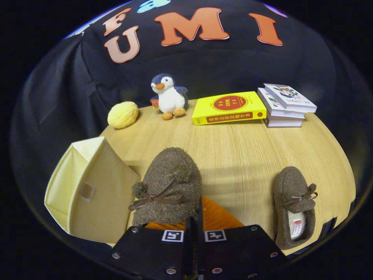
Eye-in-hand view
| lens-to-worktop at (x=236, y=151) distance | 0.338 m. |
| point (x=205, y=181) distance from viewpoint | 0.289 m. |
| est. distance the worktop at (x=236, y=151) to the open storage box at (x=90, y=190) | 0.370 m. |
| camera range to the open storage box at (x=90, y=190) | 0.169 m. |
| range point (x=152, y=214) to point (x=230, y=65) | 0.705 m. |
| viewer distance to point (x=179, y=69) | 0.606 m. |
